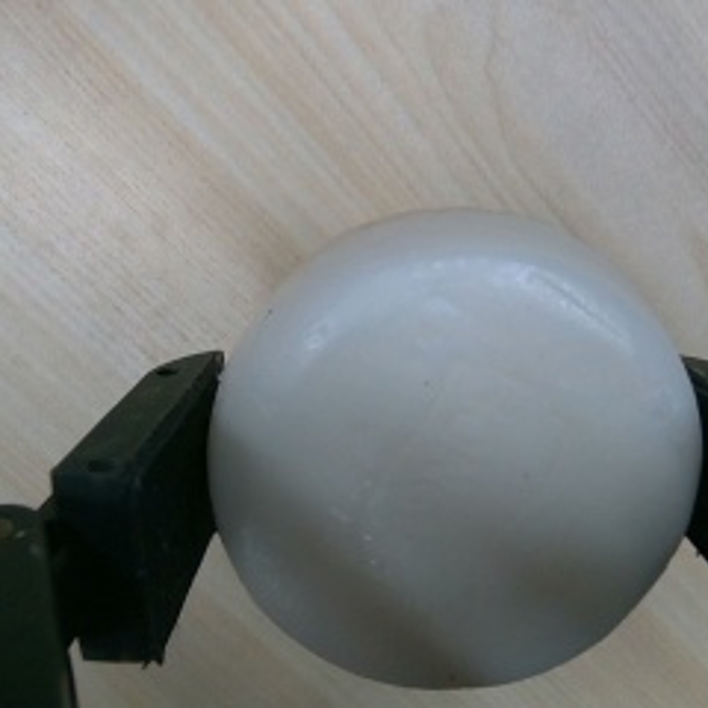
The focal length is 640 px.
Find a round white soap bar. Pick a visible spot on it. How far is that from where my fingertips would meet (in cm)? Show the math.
Where the fingertips would meet: at (435, 403), depth ~ 11.2 cm
Round white soap bar: at (452, 438), depth ~ 7.6 cm
Forward = object depth - fingertip depth = 7.6 - 11.2 = -3.6 cm
Right of the fingertips ~ -0.1 cm
Down from the fingertips ~ 0.2 cm
Distance = sqrt(forward**2 + right**2 + down**2) = sqrt((-3.6)**2 + (-0.1)**2 + 0.2**2) = 3.6 cm
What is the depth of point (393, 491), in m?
0.078
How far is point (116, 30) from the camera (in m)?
0.135
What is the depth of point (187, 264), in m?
0.146
